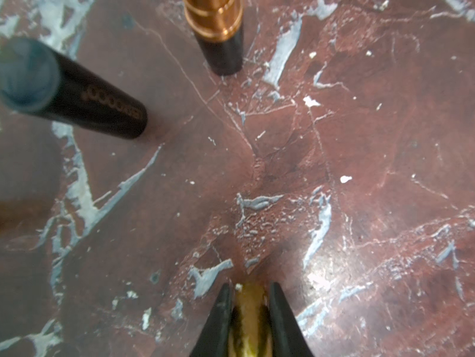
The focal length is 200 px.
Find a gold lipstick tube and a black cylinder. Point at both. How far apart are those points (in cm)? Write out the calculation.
Gold lipstick tube: pixel (213, 17), depth ≈ 6.4 cm
Black cylinder: pixel (41, 83), depth ≈ 5.7 cm
Gap in the image plane ≈ 5.3 cm
Depth gap = 6.4 − 5.7 = 0.7 cm
Distance = √(gap in the image plane² + depth gap²) = √(5.3² + 0.7²) = 5.3 cm
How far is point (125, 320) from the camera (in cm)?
10.5
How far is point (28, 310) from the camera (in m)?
0.105
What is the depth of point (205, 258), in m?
0.103
